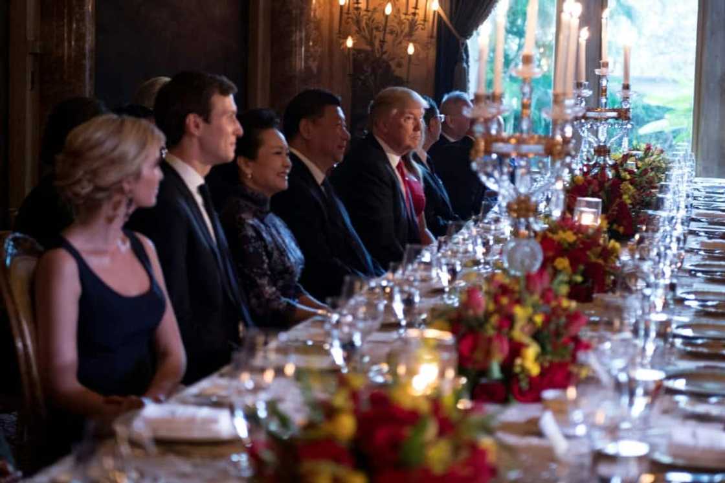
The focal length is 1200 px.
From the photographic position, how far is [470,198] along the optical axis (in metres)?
9.48

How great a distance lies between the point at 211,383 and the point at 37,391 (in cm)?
56

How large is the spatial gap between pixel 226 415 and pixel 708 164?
11.8 meters

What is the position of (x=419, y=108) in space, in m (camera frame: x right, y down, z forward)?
(0.32, -0.74, 6.70)

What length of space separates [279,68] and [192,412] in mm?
8544

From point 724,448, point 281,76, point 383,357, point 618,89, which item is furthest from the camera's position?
point 618,89

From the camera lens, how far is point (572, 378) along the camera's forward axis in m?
2.53

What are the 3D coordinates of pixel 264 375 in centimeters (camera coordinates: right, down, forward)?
(-16, 22, 202)

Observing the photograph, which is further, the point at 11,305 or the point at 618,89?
the point at 618,89

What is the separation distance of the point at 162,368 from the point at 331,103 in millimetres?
2584

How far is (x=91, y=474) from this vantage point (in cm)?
158

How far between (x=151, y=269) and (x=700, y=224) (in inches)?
204

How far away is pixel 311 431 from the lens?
158 cm

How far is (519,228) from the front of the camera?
3549 mm

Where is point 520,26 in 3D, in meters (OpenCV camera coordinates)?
(1.73, -2.36, 13.20)

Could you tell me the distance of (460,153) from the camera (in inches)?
371

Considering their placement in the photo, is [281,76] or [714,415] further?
[281,76]

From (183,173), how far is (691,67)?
412 inches

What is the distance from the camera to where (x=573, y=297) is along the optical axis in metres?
4.19

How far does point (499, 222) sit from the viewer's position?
602 cm

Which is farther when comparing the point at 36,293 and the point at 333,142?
the point at 333,142

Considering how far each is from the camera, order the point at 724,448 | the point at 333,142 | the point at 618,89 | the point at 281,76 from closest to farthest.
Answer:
the point at 724,448 → the point at 333,142 → the point at 281,76 → the point at 618,89

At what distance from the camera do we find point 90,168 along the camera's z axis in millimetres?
3055
